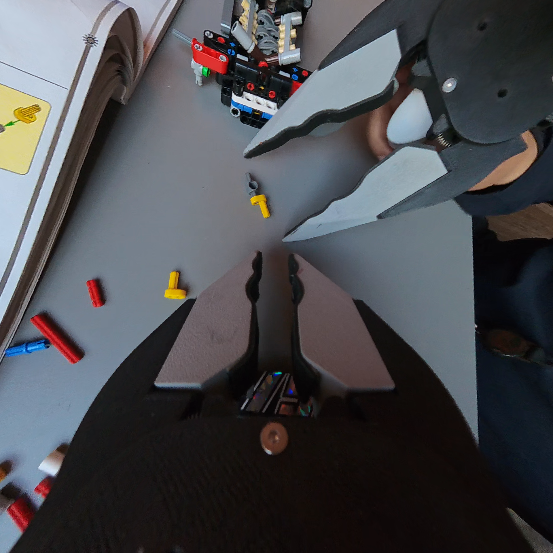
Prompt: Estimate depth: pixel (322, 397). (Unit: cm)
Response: 7.0

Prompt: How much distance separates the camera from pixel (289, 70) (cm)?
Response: 17.7

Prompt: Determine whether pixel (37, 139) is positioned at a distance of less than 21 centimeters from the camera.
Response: Yes

